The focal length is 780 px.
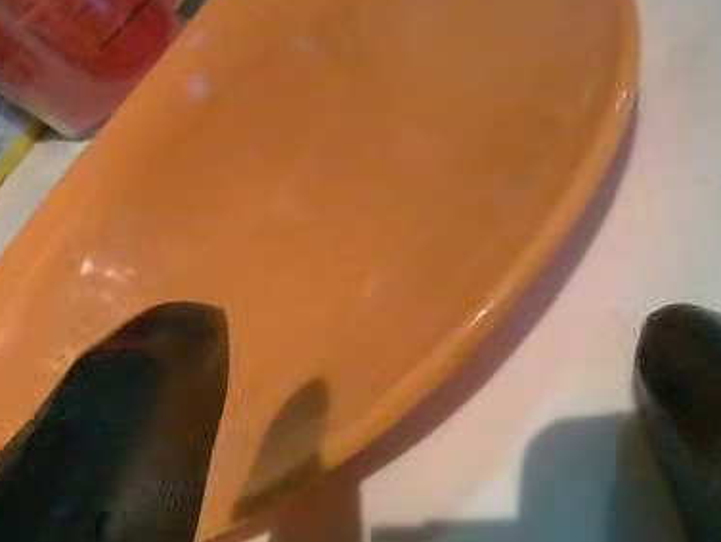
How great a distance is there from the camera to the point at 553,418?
115 millimetres

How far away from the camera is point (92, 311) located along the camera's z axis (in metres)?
0.24

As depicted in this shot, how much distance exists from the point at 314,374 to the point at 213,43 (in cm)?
17.8

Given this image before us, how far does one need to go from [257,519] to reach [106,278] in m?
0.13

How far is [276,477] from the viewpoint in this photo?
127 mm

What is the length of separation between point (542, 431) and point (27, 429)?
0.07 meters

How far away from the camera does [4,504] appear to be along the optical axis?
63 mm

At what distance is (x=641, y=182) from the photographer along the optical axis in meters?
0.13

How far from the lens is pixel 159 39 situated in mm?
335

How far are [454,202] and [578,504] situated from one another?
2.63 inches

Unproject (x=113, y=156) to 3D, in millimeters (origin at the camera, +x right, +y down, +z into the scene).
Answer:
(-91, -43, 289)

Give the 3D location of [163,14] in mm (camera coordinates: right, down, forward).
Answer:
(-85, -110, 334)

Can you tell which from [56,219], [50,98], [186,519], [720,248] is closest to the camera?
[186,519]

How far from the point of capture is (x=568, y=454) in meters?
0.11

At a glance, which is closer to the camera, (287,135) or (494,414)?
(494,414)

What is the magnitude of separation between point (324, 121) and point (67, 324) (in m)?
0.10

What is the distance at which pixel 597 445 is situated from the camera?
4.24 inches

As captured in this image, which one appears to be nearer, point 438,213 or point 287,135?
point 438,213

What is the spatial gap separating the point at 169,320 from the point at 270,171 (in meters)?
0.13

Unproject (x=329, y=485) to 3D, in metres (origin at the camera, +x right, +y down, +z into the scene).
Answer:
(-0.005, 0.037, 0.135)

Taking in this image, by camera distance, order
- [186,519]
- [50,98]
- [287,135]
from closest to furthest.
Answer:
[186,519] < [287,135] < [50,98]

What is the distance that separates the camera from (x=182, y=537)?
8.2 centimetres
